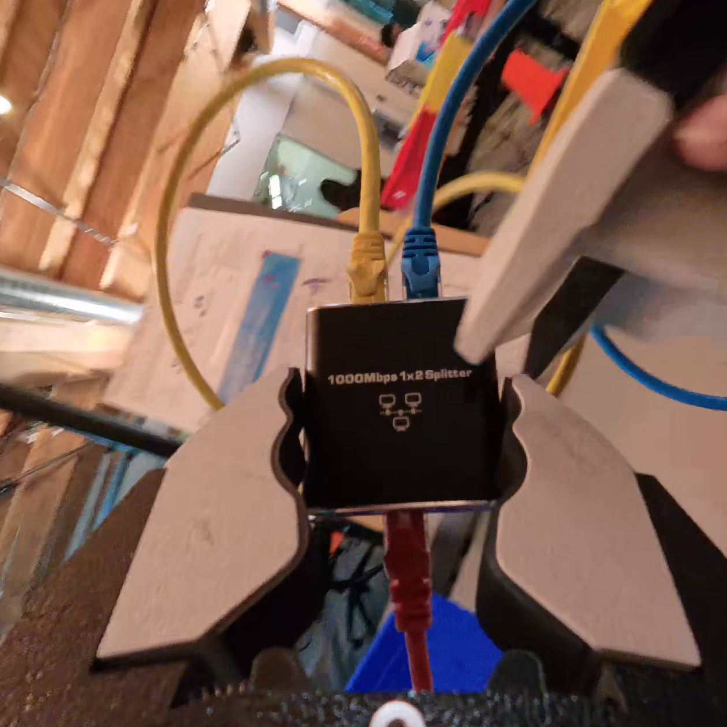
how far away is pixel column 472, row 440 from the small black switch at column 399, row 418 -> Looks like 0.02 meters.
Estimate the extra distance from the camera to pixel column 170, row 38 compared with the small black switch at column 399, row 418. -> About 5.19 meters.
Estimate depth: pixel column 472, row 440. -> It's roughly 0.11 meters from the lens.
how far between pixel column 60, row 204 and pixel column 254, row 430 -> I'd say 4.82 meters.
